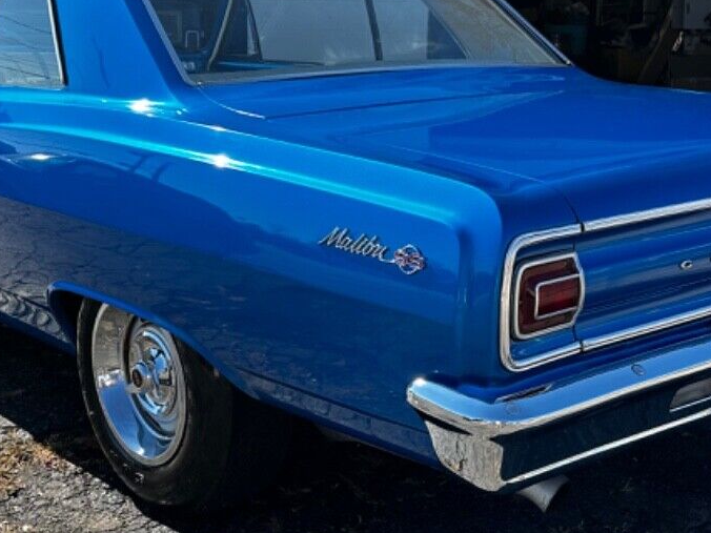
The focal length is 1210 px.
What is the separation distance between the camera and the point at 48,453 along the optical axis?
368cm

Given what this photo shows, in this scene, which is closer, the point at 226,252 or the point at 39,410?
the point at 226,252

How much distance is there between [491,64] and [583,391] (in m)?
1.75

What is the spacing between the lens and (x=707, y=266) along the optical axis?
2726 millimetres

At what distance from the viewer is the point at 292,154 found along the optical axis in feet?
8.76

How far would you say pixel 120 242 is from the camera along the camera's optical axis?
3.03m

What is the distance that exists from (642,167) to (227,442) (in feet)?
3.98

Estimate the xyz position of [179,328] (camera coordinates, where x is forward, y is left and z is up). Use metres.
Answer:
(2.92, 0.42, -0.15)

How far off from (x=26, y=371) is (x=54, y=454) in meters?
0.79

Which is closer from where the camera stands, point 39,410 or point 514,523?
point 514,523

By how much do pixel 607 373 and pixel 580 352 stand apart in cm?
7

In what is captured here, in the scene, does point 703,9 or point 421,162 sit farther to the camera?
point 703,9

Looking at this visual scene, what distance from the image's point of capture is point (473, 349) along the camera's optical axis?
2.31m

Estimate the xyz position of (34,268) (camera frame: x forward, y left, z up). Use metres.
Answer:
(3.41, 0.90, -0.01)

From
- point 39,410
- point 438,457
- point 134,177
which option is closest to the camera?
point 438,457

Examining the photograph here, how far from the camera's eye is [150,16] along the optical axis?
3271mm

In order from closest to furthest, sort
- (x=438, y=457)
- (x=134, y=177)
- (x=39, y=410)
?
(x=438, y=457) → (x=134, y=177) → (x=39, y=410)

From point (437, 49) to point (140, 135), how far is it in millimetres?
1216

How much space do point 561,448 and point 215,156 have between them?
103 centimetres

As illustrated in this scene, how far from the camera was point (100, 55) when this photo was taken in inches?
129

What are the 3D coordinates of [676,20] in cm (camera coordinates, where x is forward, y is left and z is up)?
(1413, -378, 290)

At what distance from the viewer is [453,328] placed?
2.31 m

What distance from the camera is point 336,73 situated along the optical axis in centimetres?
346
